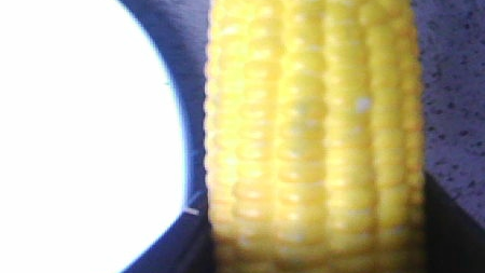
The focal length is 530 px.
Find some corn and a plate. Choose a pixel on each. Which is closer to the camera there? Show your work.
Corn: at (315, 133), depth ≈ 8.5 cm
Plate: at (80, 158), depth ≈ 23.5 cm
Depths: 8.5 < 23.5
Answer: corn
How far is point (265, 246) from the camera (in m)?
0.09
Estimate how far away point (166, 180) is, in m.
0.22
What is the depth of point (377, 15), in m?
0.09
